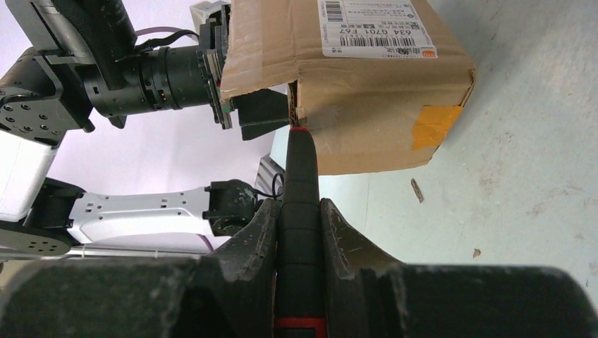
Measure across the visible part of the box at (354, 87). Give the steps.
Actual size ~ 15.1 cm
Edges: (221, 87), (472, 87)
Apparent size = 472 - 221 = 251 px
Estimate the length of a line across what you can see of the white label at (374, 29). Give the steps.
Actual size ~ 6.8 cm
Edges: (321, 29), (424, 29)
Apparent size = 424 - 321 = 103 px
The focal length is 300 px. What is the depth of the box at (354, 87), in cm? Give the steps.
Distance = focal length * actual size / apparent size = 300 * 15.1 / 251 = 18.0 cm
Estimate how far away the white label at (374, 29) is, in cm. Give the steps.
Distance = focal length * actual size / apparent size = 300 * 6.8 / 103 = 19.8 cm
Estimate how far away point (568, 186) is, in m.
0.180
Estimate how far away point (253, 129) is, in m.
0.299
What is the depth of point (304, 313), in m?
0.095
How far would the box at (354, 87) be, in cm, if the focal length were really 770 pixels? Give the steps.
Distance = focal length * actual size / apparent size = 770 * 15.1 / 251 = 46.3 cm
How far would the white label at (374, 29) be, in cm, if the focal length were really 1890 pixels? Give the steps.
Distance = focal length * actual size / apparent size = 1890 * 6.8 / 103 = 124.8 cm
